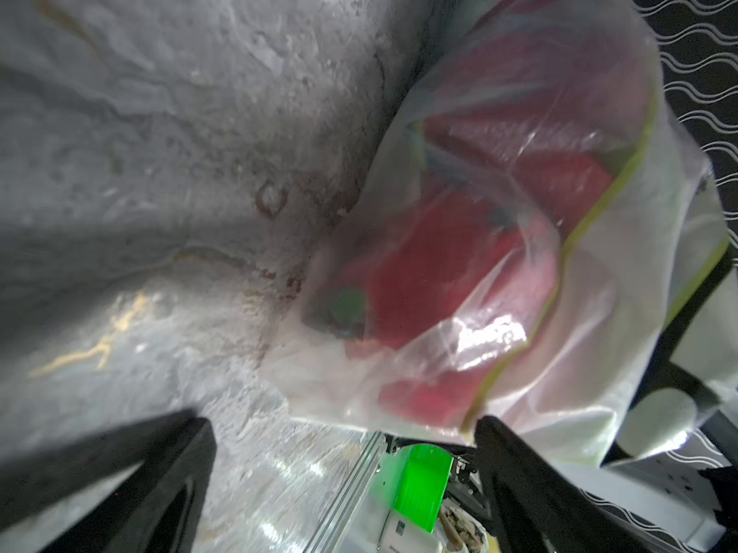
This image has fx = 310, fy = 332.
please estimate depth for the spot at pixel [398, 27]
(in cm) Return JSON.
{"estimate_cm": 13.4}
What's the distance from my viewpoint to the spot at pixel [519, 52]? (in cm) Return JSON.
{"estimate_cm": 11.2}
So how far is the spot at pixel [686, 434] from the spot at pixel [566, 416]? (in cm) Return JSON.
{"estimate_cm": 7.3}
